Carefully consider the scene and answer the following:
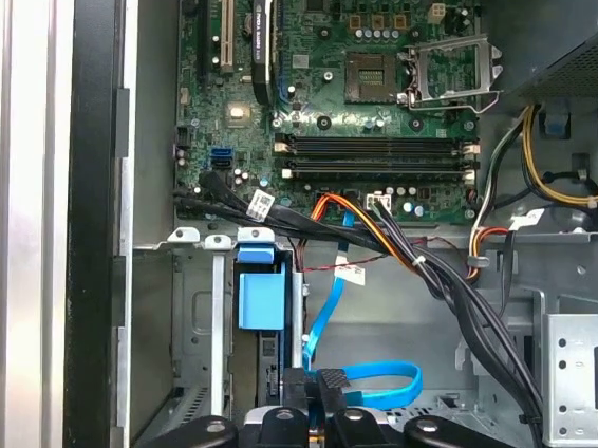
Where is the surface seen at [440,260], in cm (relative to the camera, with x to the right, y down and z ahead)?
(9.7, 2.5, 29.0)

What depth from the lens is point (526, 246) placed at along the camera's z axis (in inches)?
10.58

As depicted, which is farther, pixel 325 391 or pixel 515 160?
pixel 515 160

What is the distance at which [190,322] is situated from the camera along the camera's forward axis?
34.7cm

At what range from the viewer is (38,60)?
1.178 feet

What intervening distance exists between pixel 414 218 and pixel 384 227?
0.059 m

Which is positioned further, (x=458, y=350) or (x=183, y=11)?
(x=183, y=11)

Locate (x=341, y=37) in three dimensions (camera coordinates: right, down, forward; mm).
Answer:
(35, -154, 346)

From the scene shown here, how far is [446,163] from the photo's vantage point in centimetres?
33.2

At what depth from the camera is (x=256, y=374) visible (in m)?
0.200

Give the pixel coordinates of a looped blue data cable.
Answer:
(397, 396)

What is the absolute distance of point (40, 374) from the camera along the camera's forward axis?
1.141 ft

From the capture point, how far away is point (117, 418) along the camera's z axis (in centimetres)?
18.2

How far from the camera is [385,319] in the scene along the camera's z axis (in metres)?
0.356

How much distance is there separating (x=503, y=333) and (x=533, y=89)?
0.572 ft

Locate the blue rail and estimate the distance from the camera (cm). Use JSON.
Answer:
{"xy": [259, 301], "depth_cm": 19.6}

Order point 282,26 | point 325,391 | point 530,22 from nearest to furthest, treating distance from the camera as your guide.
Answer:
point 325,391
point 530,22
point 282,26

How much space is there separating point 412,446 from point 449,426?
0.036ft

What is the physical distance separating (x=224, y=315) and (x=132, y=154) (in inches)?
3.40
